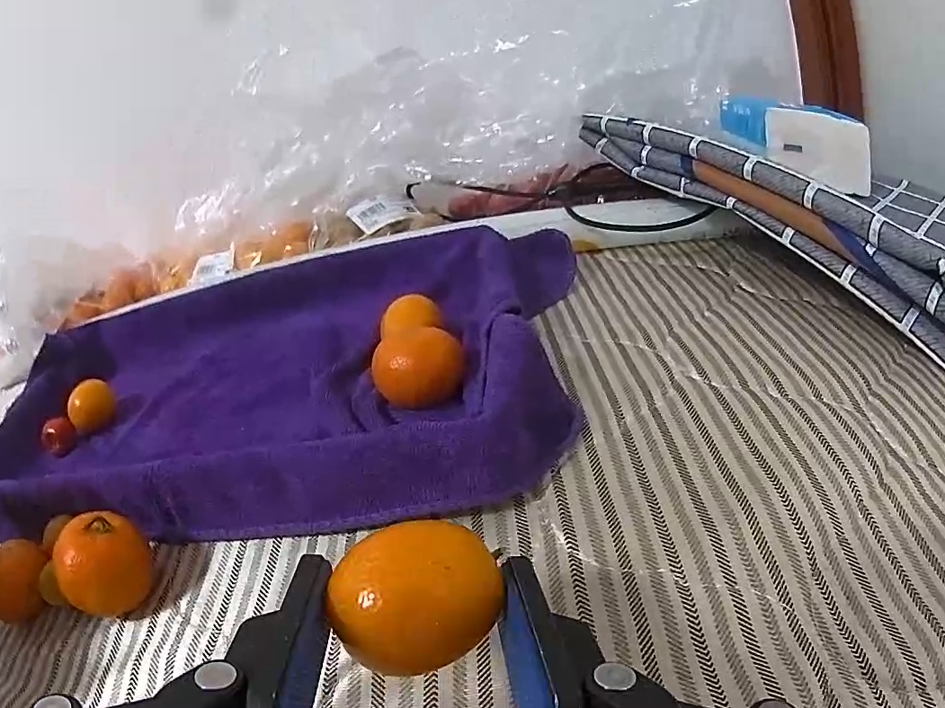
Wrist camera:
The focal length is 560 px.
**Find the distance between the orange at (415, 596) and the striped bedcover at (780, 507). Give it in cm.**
Approximately 14.1 cm.

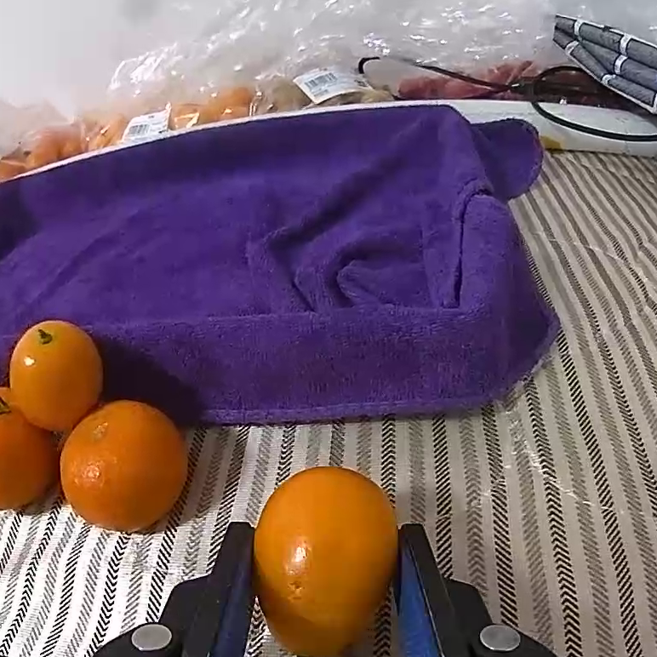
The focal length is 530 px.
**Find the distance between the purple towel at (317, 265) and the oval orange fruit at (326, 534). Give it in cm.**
Approximately 13.8 cm.

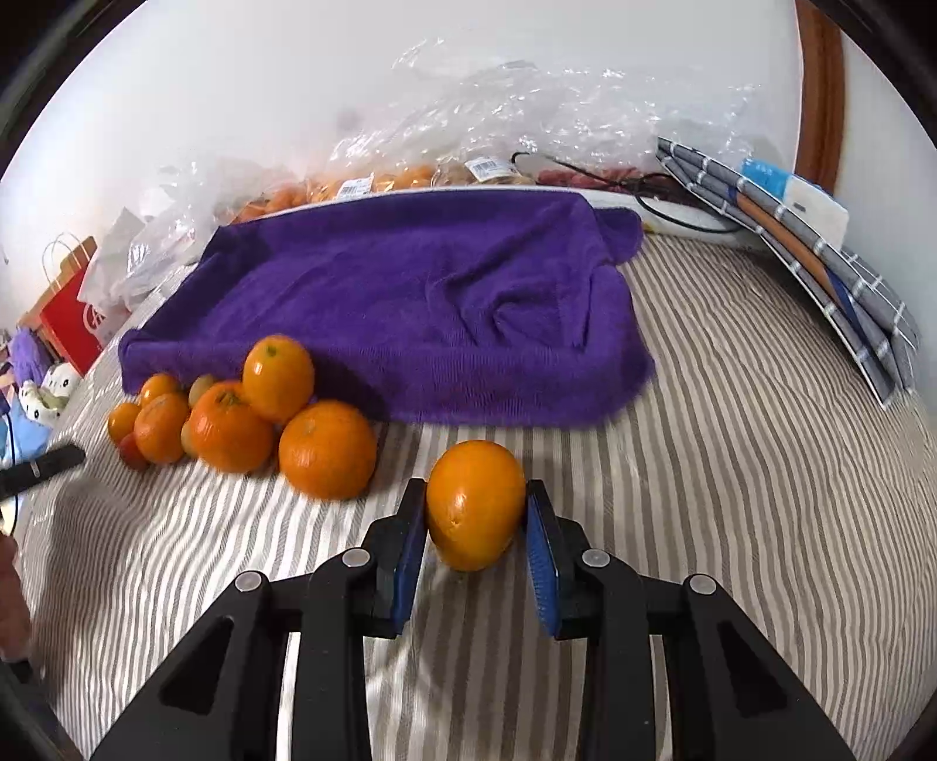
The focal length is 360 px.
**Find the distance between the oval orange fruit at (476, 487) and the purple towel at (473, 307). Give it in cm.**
Approximately 12.0 cm.

